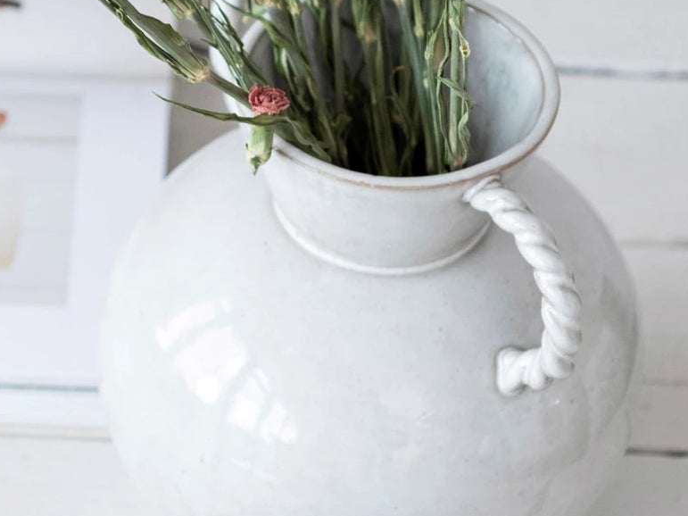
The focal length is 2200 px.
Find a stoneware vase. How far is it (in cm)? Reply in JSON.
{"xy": [377, 361], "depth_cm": 84.6}
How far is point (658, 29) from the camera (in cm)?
121.5
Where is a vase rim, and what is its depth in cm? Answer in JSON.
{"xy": [481, 165], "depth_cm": 80.7}
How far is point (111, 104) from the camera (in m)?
1.139
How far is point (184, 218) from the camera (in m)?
0.905
